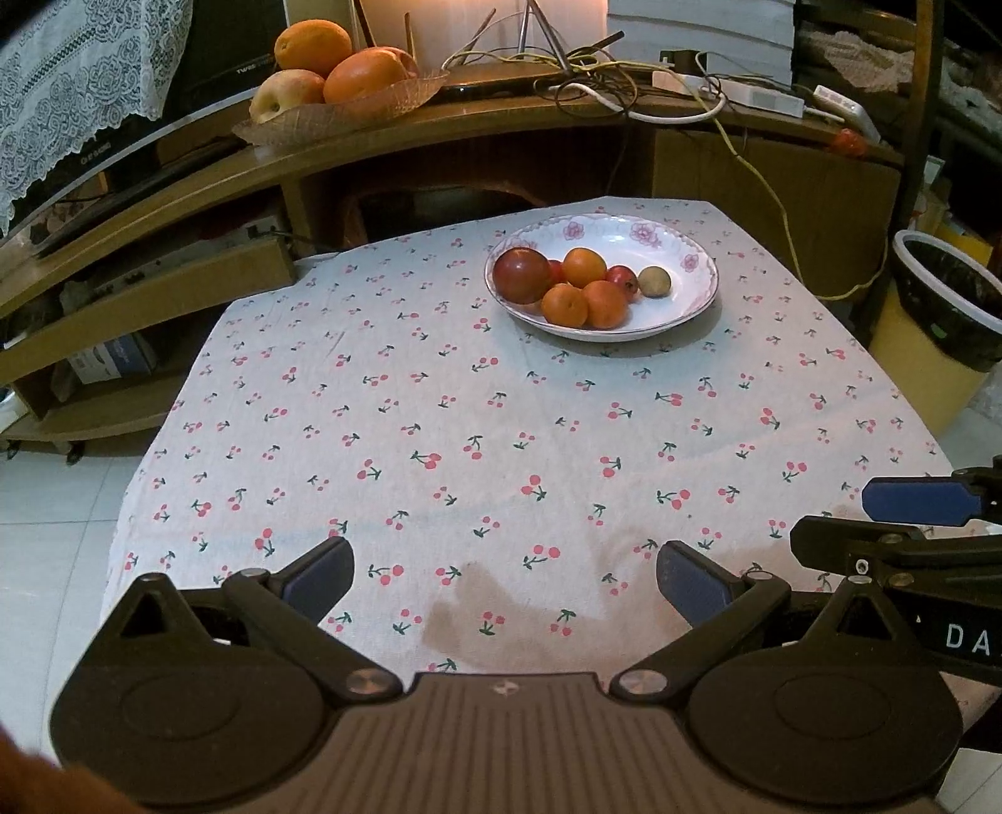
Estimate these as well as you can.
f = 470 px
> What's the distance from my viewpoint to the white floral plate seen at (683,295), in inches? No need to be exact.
13 inches
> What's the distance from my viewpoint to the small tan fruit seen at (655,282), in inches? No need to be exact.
13 inches
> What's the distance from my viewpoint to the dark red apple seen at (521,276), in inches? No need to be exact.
12 inches
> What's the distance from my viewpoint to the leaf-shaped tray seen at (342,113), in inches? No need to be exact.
14 inches
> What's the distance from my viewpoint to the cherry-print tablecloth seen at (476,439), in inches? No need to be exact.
11 inches
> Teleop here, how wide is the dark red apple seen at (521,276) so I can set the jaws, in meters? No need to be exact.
0.04 meters
